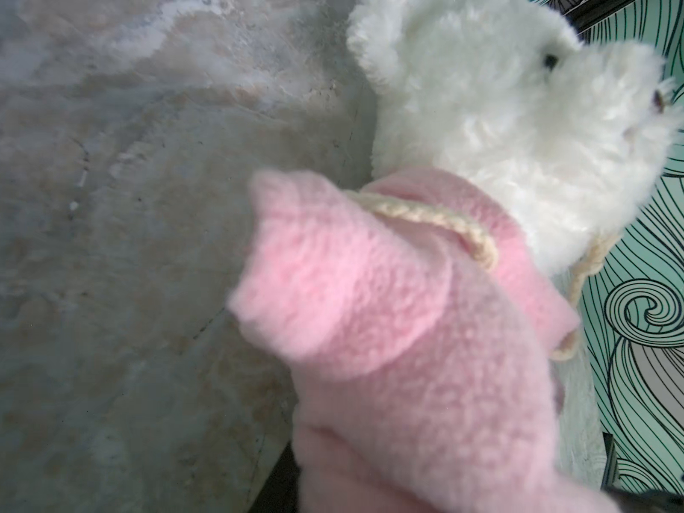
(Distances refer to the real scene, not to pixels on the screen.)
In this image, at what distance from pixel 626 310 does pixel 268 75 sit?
696mm

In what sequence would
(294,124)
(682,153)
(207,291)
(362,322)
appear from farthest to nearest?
(682,153)
(294,124)
(207,291)
(362,322)

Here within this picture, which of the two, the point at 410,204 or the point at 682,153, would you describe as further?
the point at 682,153

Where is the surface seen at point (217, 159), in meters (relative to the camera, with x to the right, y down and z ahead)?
(-0.050, -0.036, 0.119)

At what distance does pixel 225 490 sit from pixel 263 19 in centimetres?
19.0

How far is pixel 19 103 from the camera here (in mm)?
86

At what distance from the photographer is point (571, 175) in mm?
94

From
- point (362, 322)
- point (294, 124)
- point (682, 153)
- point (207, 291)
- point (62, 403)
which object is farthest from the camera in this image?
point (682, 153)

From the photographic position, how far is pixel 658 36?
1.491 feet

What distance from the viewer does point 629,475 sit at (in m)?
0.524

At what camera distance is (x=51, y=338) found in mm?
83

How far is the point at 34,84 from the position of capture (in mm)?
89

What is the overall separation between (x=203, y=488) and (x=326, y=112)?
16.5 cm

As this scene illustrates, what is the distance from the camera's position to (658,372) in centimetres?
48.5

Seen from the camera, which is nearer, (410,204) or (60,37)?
(410,204)

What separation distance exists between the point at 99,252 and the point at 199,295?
0.031 metres

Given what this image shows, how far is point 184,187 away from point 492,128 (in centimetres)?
11.4

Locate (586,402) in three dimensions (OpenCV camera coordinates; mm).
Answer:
(402, 223, 446)

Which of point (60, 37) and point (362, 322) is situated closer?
point (362, 322)

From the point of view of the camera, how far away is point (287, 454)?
8.8 cm

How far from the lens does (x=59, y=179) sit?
0.291 feet

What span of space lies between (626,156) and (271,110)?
139 millimetres

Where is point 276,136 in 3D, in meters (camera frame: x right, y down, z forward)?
(-0.030, -0.053, 0.138)
